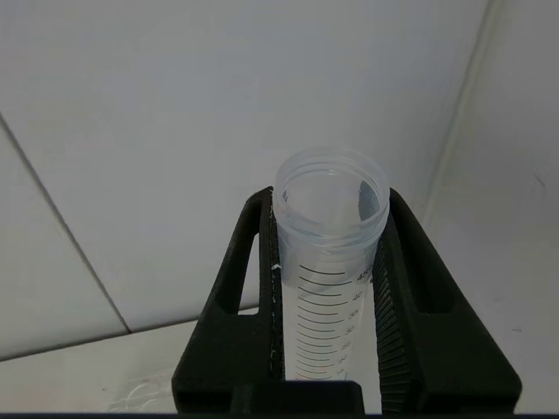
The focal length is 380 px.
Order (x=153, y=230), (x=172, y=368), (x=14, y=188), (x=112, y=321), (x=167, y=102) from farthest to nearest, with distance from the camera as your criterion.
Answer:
1. (x=112, y=321)
2. (x=172, y=368)
3. (x=153, y=230)
4. (x=14, y=188)
5. (x=167, y=102)

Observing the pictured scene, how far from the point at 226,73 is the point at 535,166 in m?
0.270

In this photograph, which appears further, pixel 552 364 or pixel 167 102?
pixel 552 364

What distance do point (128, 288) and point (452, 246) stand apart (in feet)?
1.275

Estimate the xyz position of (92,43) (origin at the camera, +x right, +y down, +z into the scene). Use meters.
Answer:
(-0.128, -0.114, 0.265)

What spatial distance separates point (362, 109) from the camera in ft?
1.161

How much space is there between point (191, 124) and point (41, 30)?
0.384 feet

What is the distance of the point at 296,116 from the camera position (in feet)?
1.124

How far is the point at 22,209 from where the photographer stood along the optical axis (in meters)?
0.341

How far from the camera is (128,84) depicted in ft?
0.947

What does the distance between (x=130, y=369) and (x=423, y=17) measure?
0.473 metres

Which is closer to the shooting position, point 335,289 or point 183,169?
point 335,289

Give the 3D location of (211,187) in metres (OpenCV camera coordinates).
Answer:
(-0.066, -0.022, 0.372)

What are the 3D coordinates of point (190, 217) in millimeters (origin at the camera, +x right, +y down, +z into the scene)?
(-91, 8, 392)

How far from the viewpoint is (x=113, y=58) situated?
0.274 m

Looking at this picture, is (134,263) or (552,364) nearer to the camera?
(552,364)

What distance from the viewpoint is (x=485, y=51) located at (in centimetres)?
34.6

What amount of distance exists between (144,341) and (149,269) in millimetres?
110

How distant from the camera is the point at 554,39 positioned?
281 millimetres

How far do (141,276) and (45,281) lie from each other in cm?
9.6

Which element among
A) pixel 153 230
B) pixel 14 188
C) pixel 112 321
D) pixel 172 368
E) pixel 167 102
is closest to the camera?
pixel 167 102

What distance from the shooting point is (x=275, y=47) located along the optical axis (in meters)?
0.296

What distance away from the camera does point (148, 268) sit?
428 millimetres
